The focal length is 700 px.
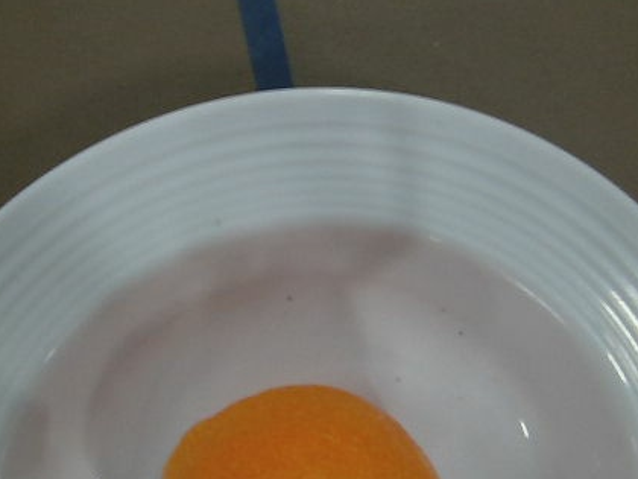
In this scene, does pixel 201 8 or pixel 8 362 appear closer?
pixel 8 362

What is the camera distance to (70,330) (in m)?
0.161

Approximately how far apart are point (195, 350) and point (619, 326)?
10.3 centimetres

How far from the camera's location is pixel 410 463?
157mm

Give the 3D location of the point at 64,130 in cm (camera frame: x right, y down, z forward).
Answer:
(-6.8, -2.9, 18.5)

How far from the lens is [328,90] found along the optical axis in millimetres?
155

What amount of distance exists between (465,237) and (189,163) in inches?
2.62

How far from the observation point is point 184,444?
16.7cm

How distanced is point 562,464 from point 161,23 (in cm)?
15.6

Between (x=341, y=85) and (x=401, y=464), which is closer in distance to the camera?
(x=401, y=464)

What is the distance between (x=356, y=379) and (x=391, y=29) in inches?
3.71

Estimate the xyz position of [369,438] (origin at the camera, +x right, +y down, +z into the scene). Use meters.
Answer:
(0.011, 0.043, 0.154)

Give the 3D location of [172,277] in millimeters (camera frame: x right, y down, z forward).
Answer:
(-35, 9, 166)

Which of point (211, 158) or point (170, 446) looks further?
point (170, 446)

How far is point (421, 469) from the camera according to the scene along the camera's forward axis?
6.28 inches

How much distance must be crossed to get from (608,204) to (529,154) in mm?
21

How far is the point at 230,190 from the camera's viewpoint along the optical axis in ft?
0.520

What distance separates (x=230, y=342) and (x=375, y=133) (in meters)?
0.067

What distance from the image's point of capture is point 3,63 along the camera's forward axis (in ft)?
0.599

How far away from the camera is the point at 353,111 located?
0.157 metres

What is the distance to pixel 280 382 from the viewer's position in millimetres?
186
